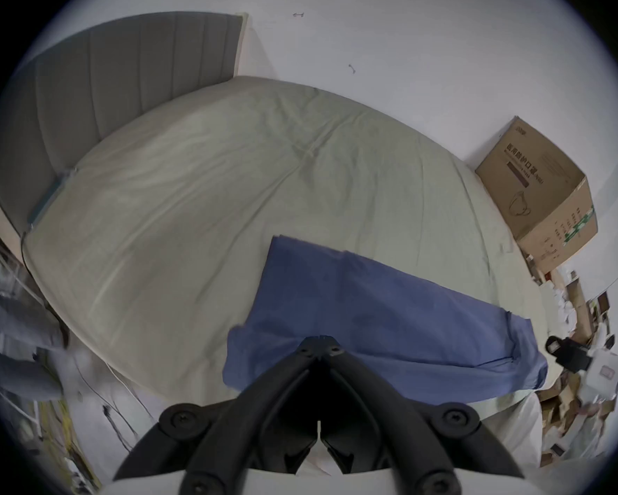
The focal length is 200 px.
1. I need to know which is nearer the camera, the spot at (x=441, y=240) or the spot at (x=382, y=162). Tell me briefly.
It's the spot at (x=441, y=240).
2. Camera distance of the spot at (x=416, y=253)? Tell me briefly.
It's about 11.2 inches away.
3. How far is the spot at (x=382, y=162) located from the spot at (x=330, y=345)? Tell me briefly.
I get 18.1 inches.
